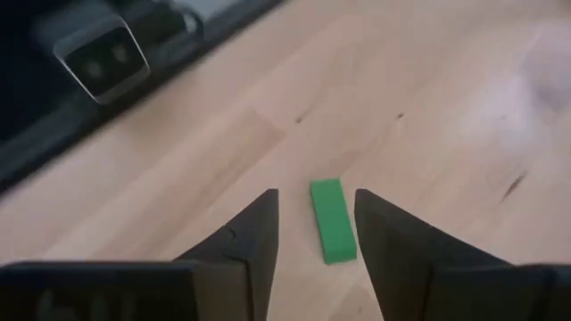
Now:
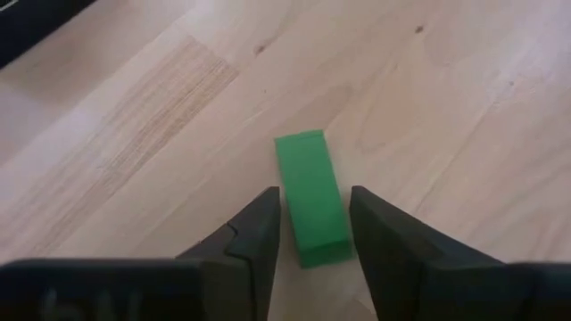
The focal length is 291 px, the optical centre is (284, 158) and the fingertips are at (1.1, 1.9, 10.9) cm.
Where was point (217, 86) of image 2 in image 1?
[267, 147]
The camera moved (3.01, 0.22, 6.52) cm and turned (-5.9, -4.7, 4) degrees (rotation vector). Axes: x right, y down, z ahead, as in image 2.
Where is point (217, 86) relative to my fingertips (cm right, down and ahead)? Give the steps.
Same point in image 1: (267, 147)
Lens distortion: small
Corrected for the turn = (267, 147) rotated by (5.9, 4.7, -4) degrees = (289, 117)
Disparity in x = 289 - 217 = 72 px
Pixels from centre = 289 - 284 = 5 px
Depth = (focal length * move right - pixels from centre * move ahead) / disparity = (291 * 3.01 - 5 * 6.52) / 72 = (875.91 - 32.6) / 72 = 843.31 / 72 = 11.7 cm
Right of the camera = (x - centre x) * depth / focal length = (217 - 284) * 11.7 / 291 = -2.7 cm
Down from the camera = (y - centre y) * depth / focal length = (86 - 158) * 11.7 / 291 = -2.9 cm
From the fingertips = (right, down, depth) - fingertips = (-2.7, -2.9, 11.7) - (1.1, 1.9, 10.9) = (-3.8, -4.8, 0.8) cm
Between the fingers? no
